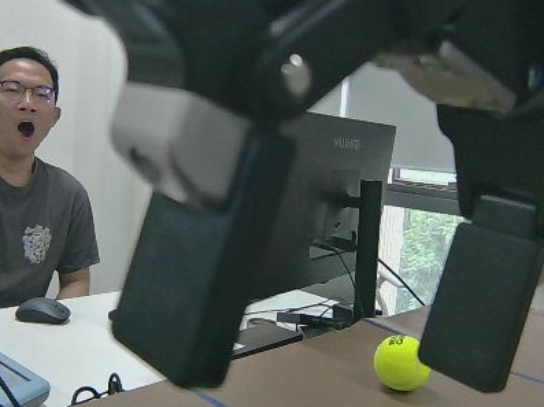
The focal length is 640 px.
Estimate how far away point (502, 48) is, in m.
0.128
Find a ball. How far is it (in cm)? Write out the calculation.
Pixel: (400, 369)
Edges: (389, 338), (410, 390)
Span in the image = √((410 - 389)² + (390 - 338)²) = 56 px
True span ≈ 6.5 cm
Depth = focal length · true span / span in the image = 640 · 6.5 / 56 = 74.3 cm
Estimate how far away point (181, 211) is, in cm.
10.4
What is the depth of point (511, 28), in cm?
12.9
